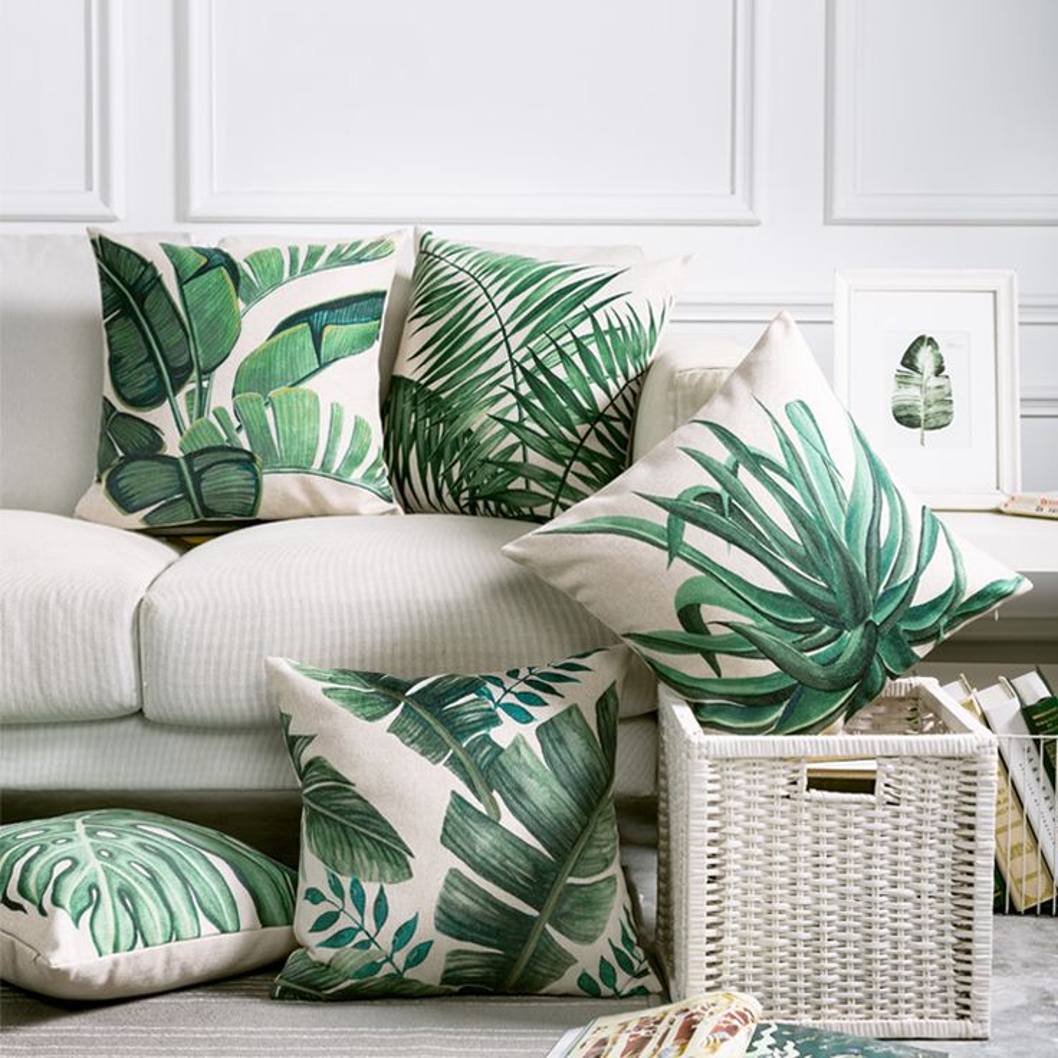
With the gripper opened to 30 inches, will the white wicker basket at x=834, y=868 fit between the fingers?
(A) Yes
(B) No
A
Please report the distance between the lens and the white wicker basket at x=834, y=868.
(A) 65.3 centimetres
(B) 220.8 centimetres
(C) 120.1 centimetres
B
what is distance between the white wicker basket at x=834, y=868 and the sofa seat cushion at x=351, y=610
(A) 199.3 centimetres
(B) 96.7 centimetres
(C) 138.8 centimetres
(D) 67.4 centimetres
D
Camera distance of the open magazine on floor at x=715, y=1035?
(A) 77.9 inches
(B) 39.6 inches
A
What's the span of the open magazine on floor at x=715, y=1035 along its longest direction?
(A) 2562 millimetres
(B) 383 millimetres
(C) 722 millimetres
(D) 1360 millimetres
B
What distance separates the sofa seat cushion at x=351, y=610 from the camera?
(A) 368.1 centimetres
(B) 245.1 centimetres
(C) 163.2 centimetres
B
